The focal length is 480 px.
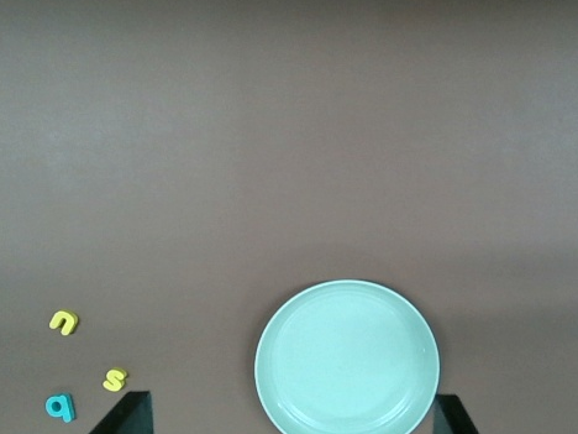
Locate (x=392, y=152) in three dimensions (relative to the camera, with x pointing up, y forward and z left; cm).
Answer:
(6.9, 51.1, -11.2)

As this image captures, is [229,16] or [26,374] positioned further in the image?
[26,374]

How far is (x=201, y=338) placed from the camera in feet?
1.763

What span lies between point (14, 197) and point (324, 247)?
0.340m

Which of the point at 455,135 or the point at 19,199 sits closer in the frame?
the point at 455,135

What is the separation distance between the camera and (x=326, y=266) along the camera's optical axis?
524 millimetres

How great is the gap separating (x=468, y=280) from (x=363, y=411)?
0.189 meters

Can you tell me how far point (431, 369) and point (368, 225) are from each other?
0.171m

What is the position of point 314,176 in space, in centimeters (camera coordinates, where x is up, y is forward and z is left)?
(4.4, 51.8, -2.8)

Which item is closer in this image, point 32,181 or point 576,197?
point 576,197

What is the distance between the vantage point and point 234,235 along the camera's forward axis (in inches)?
20.78

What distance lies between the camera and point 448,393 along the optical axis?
0.523m

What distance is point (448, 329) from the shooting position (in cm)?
51.9

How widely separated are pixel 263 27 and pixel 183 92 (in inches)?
4.28

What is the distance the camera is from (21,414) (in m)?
0.556

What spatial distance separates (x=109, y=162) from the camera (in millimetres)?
531

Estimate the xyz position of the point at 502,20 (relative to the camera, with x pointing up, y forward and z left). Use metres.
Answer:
(0.210, 0.496, -0.227)

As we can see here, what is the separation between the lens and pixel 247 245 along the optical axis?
52.8 cm

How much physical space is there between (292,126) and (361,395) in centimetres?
30.6

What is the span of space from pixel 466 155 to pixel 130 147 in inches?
14.26

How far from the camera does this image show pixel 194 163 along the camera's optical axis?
0.526 metres
